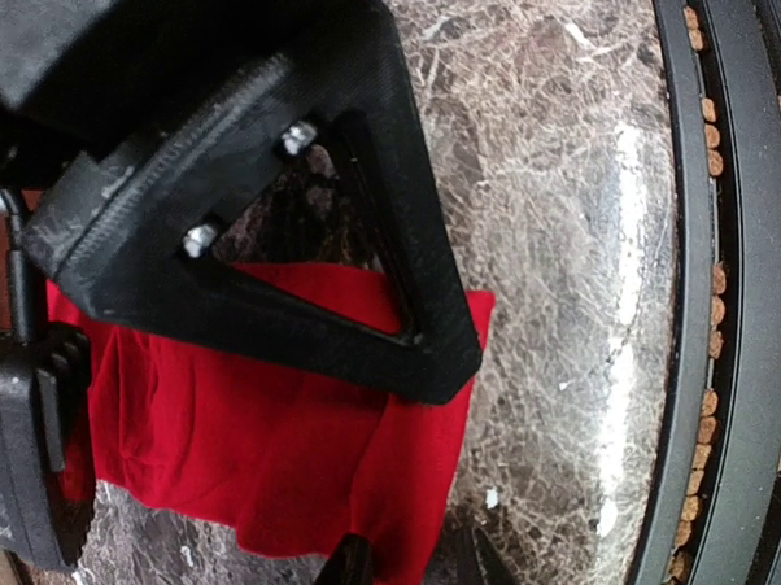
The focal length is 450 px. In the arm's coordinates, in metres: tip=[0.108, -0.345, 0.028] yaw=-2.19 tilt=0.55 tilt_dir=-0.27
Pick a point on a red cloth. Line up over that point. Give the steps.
Red cloth: at (299, 459)
Going straight down, the gripper lands at: (421, 531)
Error right in the picture ≈ -0.032 m
Error up in the picture ≈ 0.015 m
Picture right, in the arm's axes = (cos(yaw), sin(yaw)) = (cos(-2.19), sin(-2.19)) = (-0.580, -0.814)
Picture up, in the arm's axes = (-sin(yaw), cos(yaw)) = (0.814, -0.580)
Move = error right · picture right + error up · picture up = -0.032 · (-0.580, -0.814) + 0.015 · (0.814, -0.580) = (0.031, 0.017) m
Target = tip + move = (0.108, -0.345) + (0.031, 0.017) = (0.139, -0.328) m
Length of the move = √(0.031² + 0.017²) = 0.035 m
Already lined up (within 0.02 m)? 0.035 ≥ 0.02, so no
